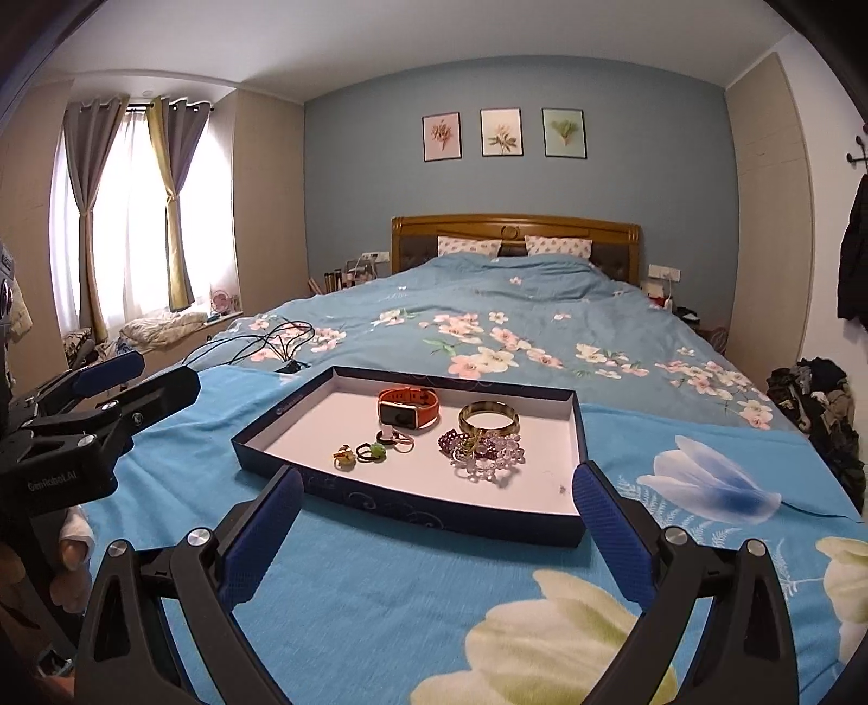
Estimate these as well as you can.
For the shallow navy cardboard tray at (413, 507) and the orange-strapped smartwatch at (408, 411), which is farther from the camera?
The orange-strapped smartwatch
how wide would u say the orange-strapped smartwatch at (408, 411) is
Approx. 0.064 meters
